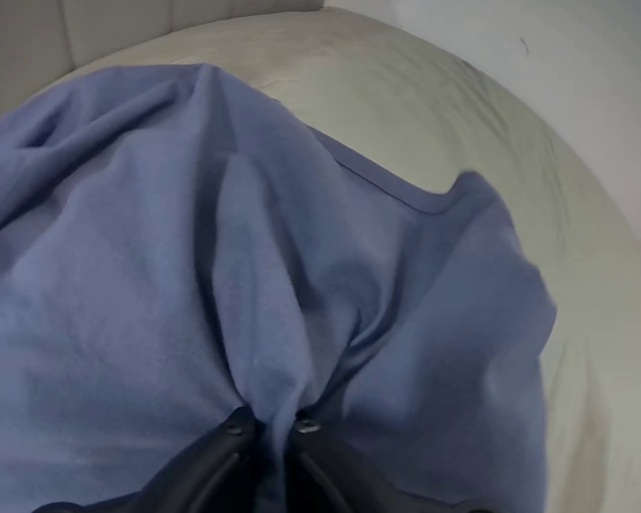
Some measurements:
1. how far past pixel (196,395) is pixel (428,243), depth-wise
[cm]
about 7 cm
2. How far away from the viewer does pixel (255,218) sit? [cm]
about 11 cm
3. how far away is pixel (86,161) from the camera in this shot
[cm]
about 12 cm
